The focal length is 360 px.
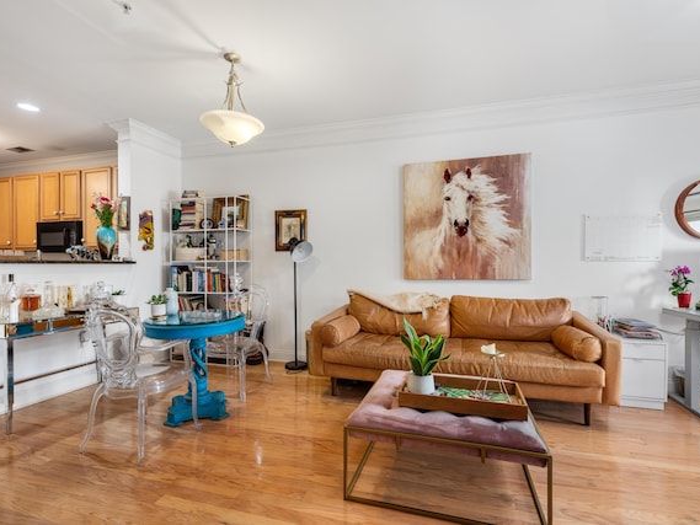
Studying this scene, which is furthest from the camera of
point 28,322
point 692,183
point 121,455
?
point 692,183

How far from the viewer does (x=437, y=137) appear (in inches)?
153

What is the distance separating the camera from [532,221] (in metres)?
3.63

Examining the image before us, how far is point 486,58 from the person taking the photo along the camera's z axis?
2839 millimetres

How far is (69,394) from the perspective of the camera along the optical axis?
3.37 metres

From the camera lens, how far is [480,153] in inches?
148

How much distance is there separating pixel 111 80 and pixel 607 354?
14.6 feet

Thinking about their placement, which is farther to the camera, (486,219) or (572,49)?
(486,219)

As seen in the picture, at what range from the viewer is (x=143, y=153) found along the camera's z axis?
4.13 metres

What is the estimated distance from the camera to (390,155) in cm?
402

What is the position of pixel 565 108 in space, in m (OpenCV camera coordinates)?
(2.07, -1.48, 3.54)

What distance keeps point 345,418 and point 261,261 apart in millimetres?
2306

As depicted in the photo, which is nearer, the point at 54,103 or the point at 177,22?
the point at 177,22

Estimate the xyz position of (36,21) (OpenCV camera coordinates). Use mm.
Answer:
(-1998, -1535, 2276)

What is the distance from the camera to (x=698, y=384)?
9.54 feet

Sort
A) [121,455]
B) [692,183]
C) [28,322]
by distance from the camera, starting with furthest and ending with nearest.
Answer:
[692,183]
[28,322]
[121,455]

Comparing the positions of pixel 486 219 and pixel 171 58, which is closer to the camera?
pixel 171 58

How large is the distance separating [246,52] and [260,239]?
2.23 metres

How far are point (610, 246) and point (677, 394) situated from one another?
139 centimetres

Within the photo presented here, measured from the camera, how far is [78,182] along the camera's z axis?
469 centimetres

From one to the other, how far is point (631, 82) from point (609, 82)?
196 millimetres

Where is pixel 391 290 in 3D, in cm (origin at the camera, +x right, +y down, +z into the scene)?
(46, 31, 403)

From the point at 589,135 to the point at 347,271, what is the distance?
2738 millimetres
